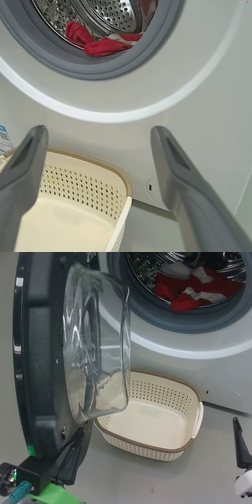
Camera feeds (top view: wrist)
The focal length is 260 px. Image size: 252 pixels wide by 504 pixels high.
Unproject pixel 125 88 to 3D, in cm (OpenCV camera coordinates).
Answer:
(-0.1, -5.8, 41.1)

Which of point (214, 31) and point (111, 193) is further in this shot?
point (111, 193)

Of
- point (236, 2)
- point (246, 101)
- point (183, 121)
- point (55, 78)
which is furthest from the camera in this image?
point (55, 78)

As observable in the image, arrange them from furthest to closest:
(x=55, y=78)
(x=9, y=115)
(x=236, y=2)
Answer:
(x=9, y=115), (x=55, y=78), (x=236, y=2)

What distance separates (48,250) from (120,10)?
0.589 metres

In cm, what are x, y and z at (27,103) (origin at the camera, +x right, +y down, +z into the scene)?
(-18.8, -4.3, 48.8)

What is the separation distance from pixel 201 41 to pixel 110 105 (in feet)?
0.575

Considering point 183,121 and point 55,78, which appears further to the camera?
point 55,78

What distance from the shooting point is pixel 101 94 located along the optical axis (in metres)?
0.435

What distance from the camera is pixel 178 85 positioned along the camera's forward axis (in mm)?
373

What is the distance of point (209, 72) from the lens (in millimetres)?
333

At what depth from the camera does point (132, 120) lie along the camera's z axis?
1.379 feet

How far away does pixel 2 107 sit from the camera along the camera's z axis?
527 millimetres

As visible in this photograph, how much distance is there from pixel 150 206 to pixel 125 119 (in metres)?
0.233

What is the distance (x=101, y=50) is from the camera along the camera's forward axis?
444 mm

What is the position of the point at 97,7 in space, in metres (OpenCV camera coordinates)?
(-0.077, -0.325, 0.701)

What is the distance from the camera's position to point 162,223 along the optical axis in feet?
1.784

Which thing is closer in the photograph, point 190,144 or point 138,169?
point 190,144

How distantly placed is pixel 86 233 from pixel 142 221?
0.113 meters

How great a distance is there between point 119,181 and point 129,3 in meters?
0.466

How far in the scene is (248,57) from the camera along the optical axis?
306mm

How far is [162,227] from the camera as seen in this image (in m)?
0.537

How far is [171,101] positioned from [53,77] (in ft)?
0.686
